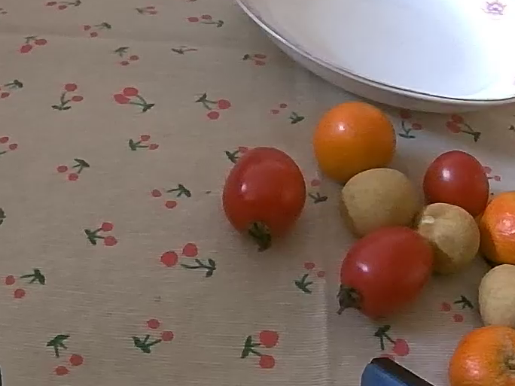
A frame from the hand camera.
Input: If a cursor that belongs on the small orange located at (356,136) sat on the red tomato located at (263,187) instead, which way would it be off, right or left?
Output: Left.
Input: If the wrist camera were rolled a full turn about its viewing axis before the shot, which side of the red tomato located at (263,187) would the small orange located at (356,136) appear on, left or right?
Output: Right.
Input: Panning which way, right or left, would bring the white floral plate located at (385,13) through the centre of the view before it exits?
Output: Right.
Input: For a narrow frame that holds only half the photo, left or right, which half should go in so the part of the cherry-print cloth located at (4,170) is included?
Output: Left.
